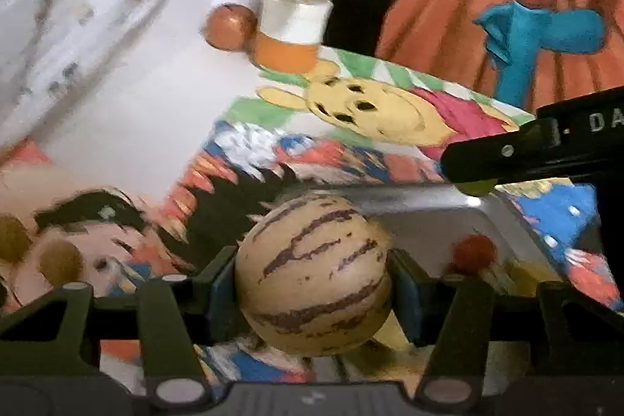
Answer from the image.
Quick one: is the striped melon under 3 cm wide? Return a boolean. False
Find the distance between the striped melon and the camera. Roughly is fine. 12 cm
